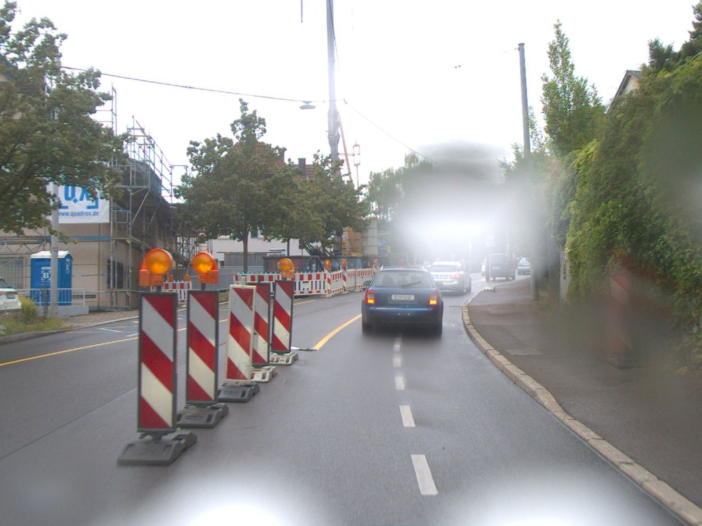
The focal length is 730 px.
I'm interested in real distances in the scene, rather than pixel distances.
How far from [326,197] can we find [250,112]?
24.2 ft

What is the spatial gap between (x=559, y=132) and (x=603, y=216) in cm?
1203

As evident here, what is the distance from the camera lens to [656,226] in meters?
9.68

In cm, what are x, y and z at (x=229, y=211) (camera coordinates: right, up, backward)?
(-519, 212, -3126)

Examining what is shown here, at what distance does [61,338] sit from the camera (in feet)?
51.6

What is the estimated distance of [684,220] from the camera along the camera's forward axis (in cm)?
847

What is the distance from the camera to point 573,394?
805 cm

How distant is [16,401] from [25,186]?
9443 millimetres

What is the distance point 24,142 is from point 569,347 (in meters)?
12.1

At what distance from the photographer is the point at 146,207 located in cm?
3539

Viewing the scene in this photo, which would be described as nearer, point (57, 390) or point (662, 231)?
point (57, 390)

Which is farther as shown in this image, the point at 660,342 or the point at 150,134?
the point at 150,134

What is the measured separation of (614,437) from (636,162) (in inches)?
194

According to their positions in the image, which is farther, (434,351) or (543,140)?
(543,140)

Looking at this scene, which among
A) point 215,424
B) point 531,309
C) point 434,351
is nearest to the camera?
point 215,424

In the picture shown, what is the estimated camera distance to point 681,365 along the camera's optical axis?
31.0 feet

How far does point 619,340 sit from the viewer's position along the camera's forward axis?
1009 centimetres

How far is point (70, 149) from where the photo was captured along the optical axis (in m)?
15.5

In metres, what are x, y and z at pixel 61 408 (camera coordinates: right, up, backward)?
(-3.06, -1.47, -7.82)

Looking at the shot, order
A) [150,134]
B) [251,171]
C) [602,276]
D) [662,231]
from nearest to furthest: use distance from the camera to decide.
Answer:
[662,231]
[602,276]
[150,134]
[251,171]

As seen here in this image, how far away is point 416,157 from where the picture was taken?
255 feet

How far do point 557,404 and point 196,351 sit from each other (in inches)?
151

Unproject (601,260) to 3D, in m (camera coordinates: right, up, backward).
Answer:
(3.75, 0.04, -10.73)
